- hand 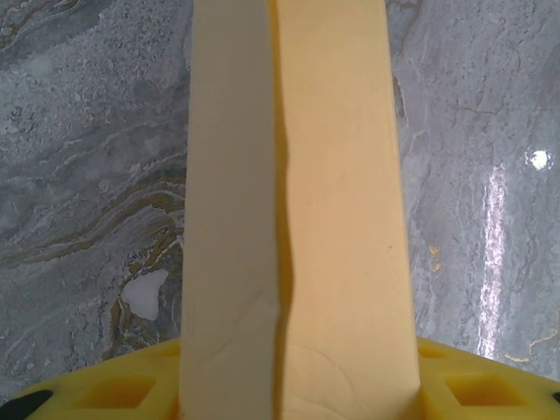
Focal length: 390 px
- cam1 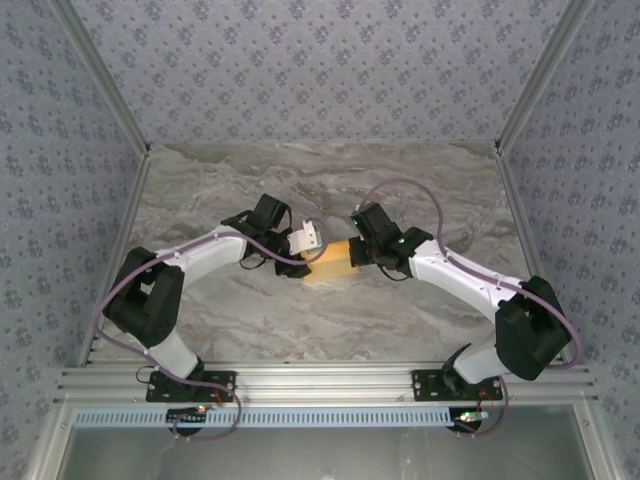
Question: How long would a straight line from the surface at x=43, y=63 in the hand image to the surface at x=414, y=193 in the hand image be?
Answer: 19.3 cm.

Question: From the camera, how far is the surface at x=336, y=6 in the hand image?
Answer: 8.1 cm.

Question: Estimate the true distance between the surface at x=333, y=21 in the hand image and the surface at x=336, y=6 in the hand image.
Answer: 0.4 cm.

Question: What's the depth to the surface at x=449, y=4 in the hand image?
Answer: 19.8 cm.

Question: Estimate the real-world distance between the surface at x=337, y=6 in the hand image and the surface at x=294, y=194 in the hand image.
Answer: 4.6 cm.

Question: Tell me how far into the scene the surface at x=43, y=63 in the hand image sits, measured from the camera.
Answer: 19.7 cm.

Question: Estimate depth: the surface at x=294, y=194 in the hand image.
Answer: 6.3 cm.

